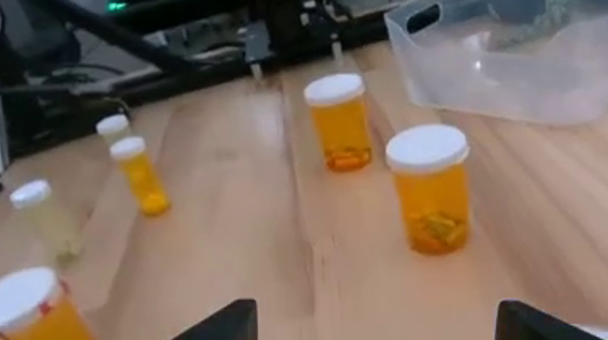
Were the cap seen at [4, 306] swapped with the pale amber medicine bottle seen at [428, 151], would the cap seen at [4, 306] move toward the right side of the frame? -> Yes.
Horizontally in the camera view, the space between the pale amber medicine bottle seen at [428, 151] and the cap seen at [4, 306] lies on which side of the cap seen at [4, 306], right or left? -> Right.
